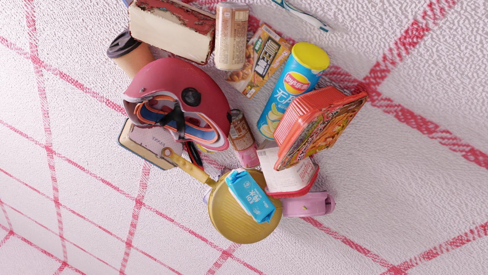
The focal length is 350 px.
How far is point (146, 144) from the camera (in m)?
0.90
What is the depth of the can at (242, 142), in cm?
83.7
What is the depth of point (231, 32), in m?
0.62
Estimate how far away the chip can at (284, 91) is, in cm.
69.3
